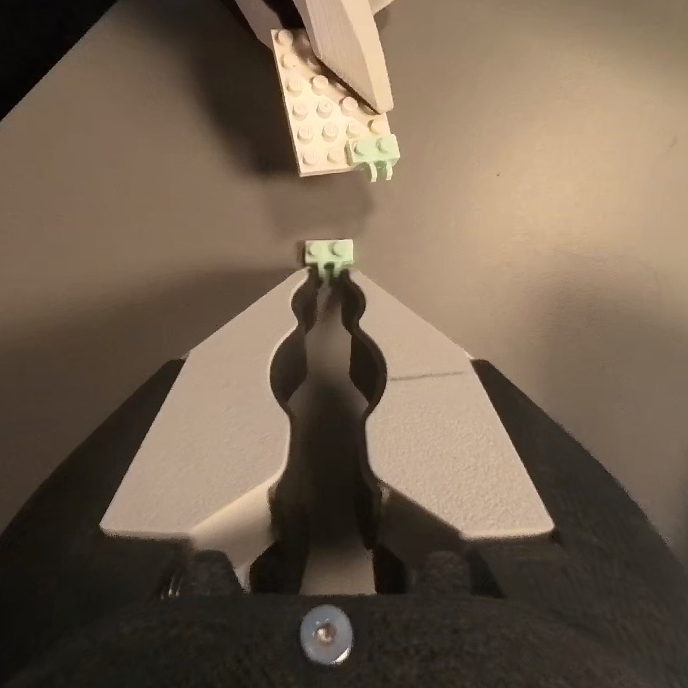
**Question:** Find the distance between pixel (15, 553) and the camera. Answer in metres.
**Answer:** 0.062 m

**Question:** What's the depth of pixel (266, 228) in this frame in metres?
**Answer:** 0.161 m

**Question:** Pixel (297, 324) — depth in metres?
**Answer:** 0.106 m

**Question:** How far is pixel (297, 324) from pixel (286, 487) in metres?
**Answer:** 0.042 m

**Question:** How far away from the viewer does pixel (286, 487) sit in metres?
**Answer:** 0.073 m

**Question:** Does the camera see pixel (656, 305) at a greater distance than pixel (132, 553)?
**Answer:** yes

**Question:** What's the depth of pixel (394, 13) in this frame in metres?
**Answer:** 0.179 m

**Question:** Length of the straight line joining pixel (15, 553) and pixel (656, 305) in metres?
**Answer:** 0.173 m

